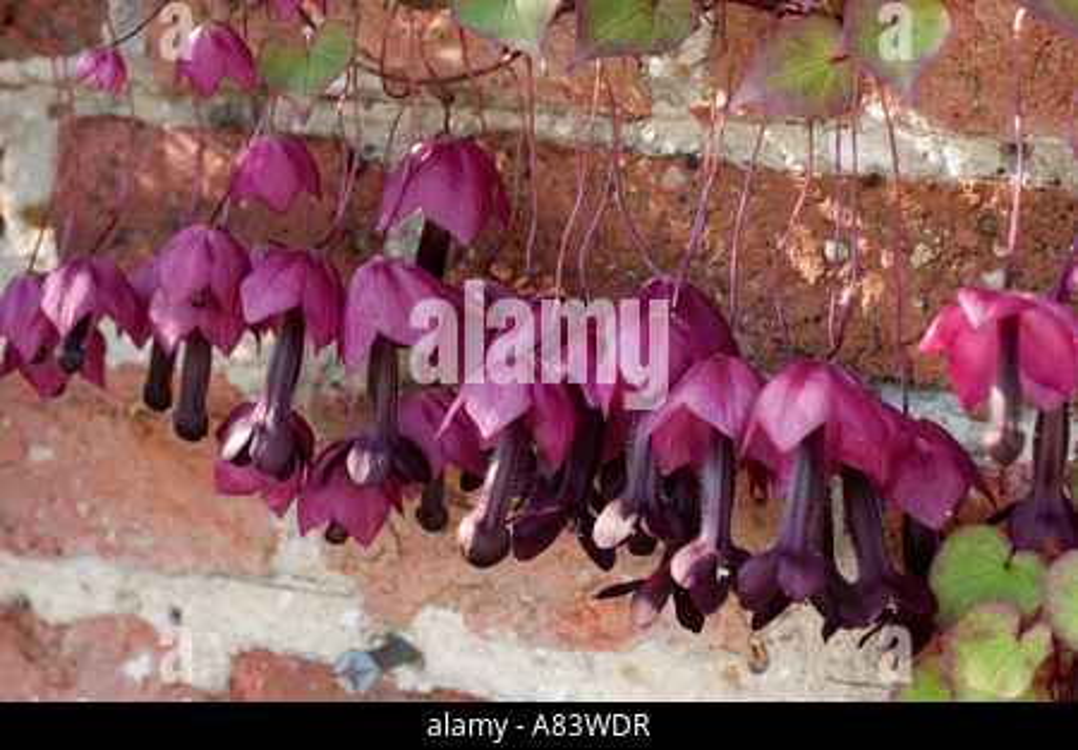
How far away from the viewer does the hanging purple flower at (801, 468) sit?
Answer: About 44.2 cm
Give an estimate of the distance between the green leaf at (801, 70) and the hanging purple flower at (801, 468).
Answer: About 9.4 cm
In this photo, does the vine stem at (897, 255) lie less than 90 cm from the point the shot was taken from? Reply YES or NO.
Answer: YES
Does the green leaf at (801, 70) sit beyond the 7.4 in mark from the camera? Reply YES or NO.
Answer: YES
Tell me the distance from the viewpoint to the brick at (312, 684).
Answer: About 61.9 cm
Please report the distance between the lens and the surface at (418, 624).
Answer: About 60.5 cm
